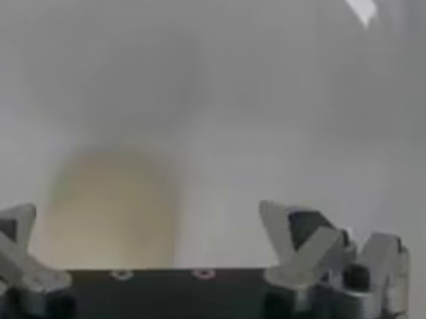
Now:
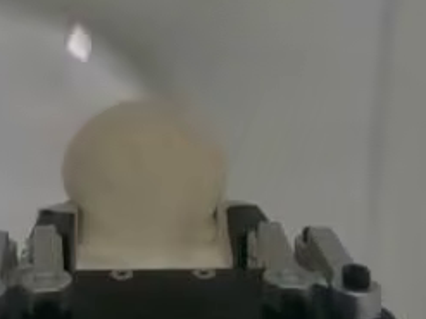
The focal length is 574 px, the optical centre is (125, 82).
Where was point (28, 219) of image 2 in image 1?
[211, 80]
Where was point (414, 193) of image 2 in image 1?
out of view
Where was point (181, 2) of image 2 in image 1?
out of view
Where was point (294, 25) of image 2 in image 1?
out of view
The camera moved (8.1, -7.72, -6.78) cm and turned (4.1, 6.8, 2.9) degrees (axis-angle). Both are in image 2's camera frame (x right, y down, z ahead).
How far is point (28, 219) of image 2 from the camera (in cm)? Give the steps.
Match in image 1: (211, 80)
Lens distortion: small
Without the rotation = (211, 80) rotated by (-4.1, -6.8, -2.9) degrees = (143, 118)
Disparity in x = 143 - 28 = 115 px
Pixels from centre = 143 - 125 = 18 px
Depth = (focal length × move right - pixels from centre × move ahead) / disparity = (574 × 8.1 - 18 × (-6.78)) / 115 = (4649.4 - (-122.04)) / 115 = 4771.44 / 115 = 41.5 cm
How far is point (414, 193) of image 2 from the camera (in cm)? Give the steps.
Match in image 1: out of view, so can't triangulate
Depth ≈ 47.1 cm
